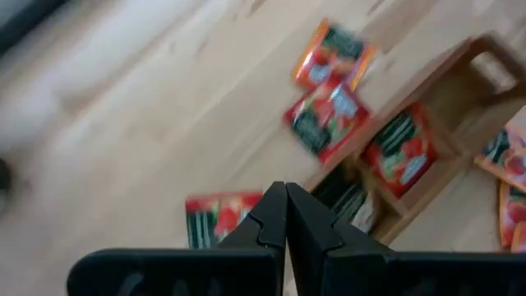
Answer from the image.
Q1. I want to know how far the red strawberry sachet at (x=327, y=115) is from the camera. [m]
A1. 0.272

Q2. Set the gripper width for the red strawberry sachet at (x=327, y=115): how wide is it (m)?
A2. 0.074

